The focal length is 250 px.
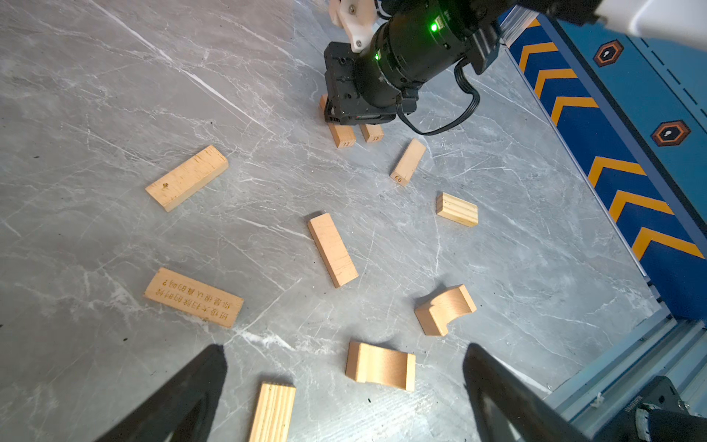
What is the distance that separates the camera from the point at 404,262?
31.0 centimetres

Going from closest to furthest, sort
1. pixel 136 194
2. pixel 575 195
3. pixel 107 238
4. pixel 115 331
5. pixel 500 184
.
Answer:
pixel 115 331, pixel 107 238, pixel 136 194, pixel 500 184, pixel 575 195

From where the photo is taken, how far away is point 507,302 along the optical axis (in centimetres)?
33.9

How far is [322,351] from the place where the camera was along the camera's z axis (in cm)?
24.4

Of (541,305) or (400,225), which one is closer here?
(400,225)

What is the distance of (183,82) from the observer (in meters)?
0.302

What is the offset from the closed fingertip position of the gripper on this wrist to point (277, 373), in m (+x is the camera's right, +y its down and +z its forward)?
(-0.060, 0.084, 0.132)

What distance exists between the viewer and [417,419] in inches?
9.84

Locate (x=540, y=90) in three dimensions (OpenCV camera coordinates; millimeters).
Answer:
(515, -308, 651)

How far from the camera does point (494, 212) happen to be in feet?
1.293

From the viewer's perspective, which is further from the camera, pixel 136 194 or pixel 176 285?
pixel 136 194

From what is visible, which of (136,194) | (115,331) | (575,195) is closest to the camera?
(115,331)

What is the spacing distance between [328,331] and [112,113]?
1.023 feet

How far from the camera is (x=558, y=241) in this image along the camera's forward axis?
41.8 centimetres

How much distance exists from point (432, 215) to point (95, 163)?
1.262 ft

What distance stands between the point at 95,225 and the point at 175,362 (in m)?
0.136

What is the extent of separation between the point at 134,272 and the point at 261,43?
32.5 cm

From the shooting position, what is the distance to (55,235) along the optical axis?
211 millimetres

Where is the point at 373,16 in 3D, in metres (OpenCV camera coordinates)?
(0.028, -0.185, 0.246)

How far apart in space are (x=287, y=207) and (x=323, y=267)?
0.076 m

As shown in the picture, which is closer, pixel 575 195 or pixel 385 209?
pixel 385 209

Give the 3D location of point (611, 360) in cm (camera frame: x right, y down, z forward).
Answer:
(38.7, 19.7, 36.0)

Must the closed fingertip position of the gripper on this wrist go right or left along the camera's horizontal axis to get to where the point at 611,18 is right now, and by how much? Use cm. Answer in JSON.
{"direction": "right", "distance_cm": 13.1}

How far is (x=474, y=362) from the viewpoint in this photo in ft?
0.292

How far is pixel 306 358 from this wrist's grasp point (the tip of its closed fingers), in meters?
0.167

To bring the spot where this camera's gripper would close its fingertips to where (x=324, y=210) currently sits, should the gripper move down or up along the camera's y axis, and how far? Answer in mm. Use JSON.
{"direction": "up", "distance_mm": 57}

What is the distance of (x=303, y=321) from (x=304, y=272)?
45mm
